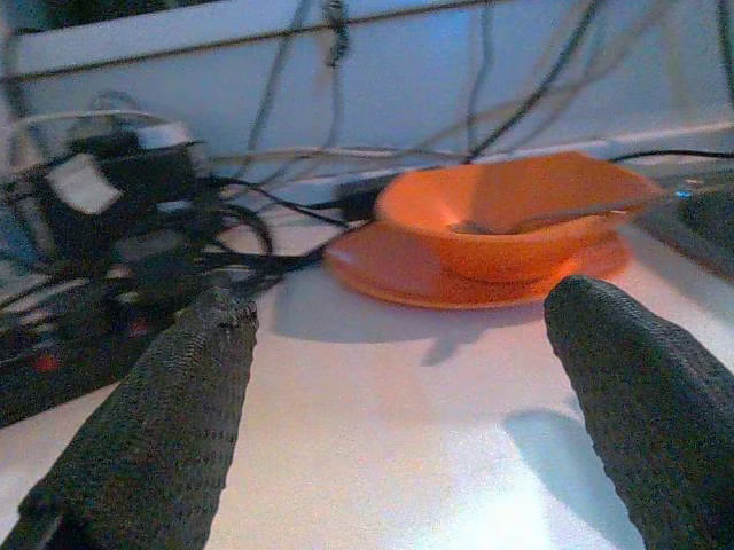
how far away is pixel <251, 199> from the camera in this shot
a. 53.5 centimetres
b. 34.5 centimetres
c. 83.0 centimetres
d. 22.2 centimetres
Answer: a. 53.5 centimetres
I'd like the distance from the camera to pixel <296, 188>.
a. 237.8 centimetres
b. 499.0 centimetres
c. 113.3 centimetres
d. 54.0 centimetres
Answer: d. 54.0 centimetres
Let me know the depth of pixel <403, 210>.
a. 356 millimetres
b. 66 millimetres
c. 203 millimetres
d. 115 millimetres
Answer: a. 356 millimetres
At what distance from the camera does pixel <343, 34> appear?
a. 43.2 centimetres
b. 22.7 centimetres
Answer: a. 43.2 centimetres
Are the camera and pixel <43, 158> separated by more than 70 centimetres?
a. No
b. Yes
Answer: a. No
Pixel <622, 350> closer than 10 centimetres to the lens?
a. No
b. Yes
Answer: b. Yes
